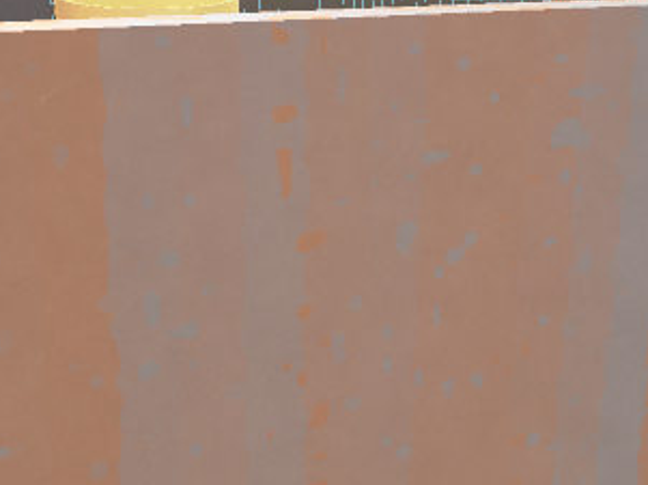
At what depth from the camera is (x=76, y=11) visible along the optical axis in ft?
4.159

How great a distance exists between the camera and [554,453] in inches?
25.66

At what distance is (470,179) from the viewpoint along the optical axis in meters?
0.572

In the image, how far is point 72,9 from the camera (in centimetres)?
127.2

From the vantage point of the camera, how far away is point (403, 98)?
54.4cm

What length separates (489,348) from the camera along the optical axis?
0.611 meters

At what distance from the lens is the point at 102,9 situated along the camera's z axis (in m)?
1.250
